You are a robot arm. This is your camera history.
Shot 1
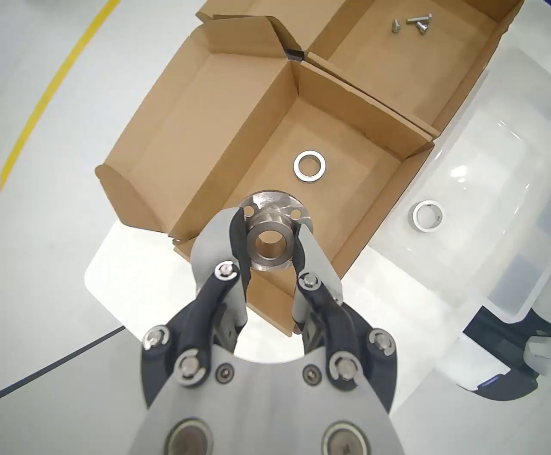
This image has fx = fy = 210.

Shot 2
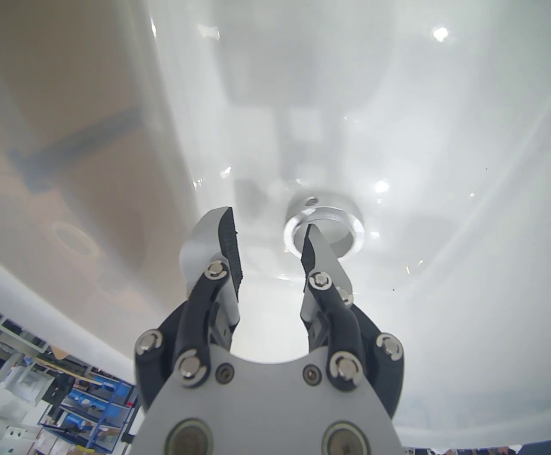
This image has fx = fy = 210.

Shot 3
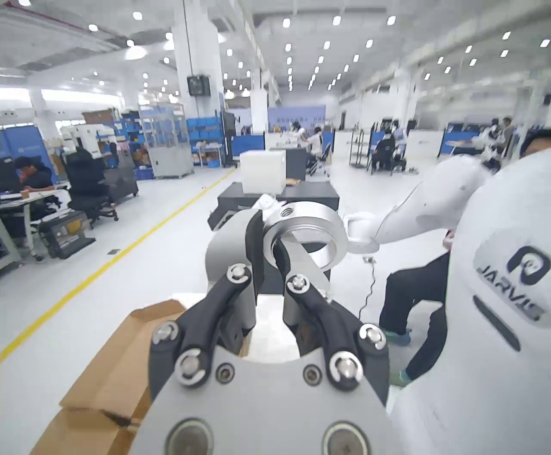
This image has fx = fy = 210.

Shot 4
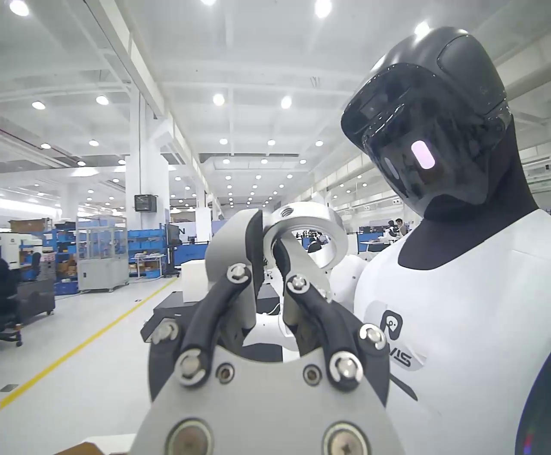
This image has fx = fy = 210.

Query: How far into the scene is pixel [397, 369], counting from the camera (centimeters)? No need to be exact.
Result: roughly 23 cm
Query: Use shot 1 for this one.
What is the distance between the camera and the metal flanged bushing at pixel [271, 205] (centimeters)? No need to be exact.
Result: roughly 12 cm
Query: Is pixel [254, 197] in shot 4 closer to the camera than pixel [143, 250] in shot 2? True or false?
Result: false
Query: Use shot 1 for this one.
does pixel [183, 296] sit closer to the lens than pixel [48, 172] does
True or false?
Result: true
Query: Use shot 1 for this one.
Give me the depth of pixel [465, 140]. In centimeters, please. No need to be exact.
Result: roughly 31 cm
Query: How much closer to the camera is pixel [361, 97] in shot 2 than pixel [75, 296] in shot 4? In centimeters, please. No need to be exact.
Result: 453 cm
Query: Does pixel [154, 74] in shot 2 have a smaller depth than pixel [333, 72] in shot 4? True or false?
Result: true
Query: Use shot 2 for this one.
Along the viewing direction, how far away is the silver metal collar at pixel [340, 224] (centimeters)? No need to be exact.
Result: roughly 13 cm
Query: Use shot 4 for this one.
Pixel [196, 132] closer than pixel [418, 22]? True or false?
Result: false
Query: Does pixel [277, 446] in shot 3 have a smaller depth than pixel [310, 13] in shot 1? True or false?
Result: true
